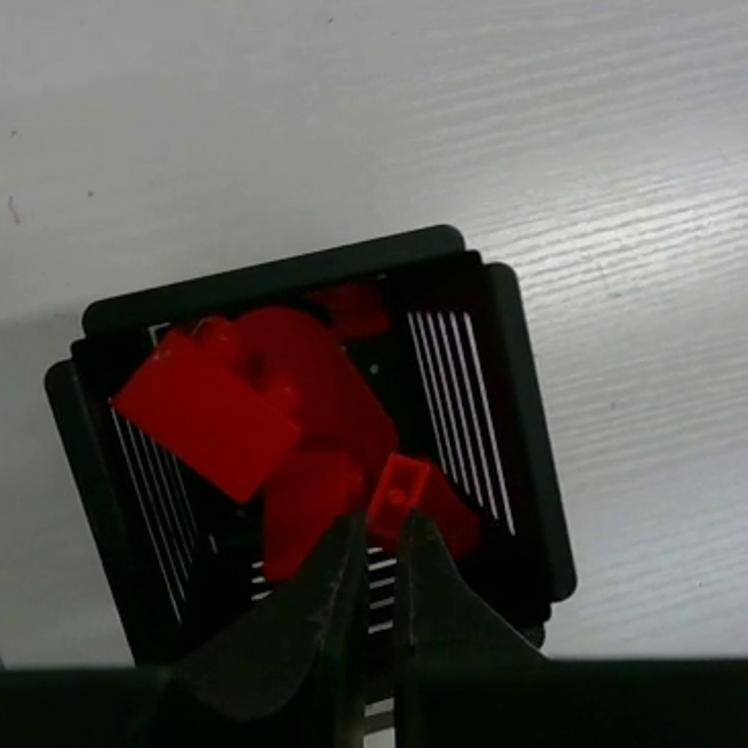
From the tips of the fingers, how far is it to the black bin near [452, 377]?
approx 5.6 centimeters
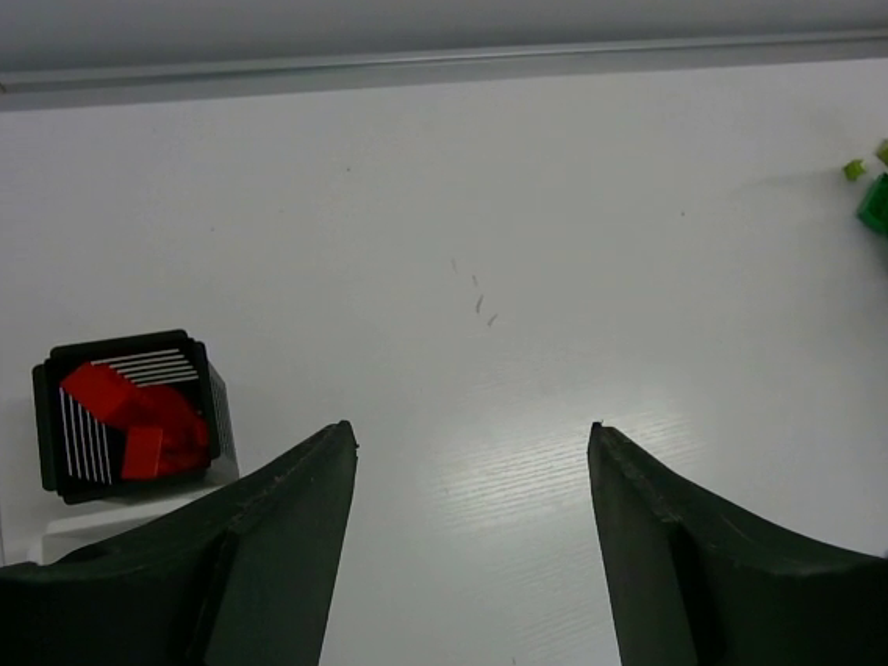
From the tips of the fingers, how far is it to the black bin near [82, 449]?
approx 31.1 centimeters
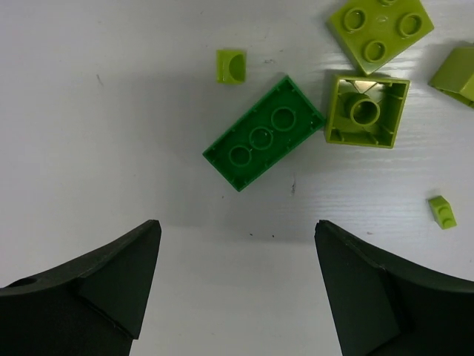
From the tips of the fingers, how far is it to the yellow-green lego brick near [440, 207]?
approx 11.6 centimeters
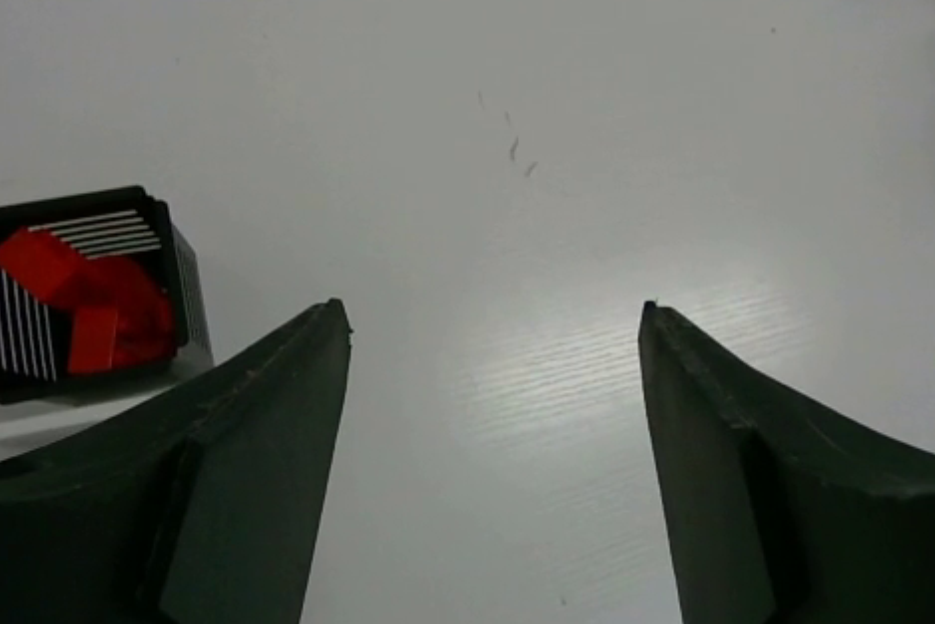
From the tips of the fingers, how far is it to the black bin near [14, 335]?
approx 31.1 centimeters
